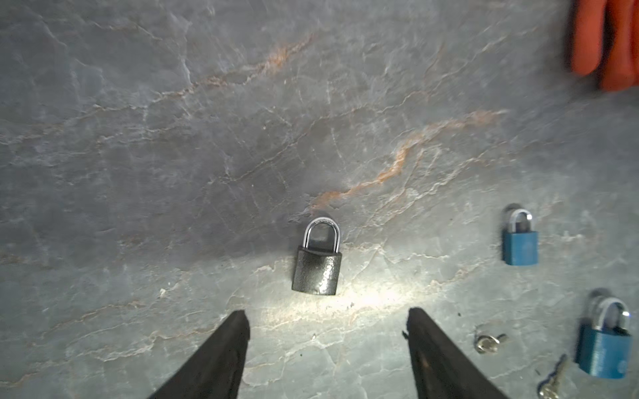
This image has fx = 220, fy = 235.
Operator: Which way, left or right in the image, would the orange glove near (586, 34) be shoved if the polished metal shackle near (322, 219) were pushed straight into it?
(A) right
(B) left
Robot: (A) right
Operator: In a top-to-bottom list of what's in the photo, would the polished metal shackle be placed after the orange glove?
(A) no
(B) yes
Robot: (B) yes
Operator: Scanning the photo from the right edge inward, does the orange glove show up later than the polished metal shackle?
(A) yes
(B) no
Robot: (B) no
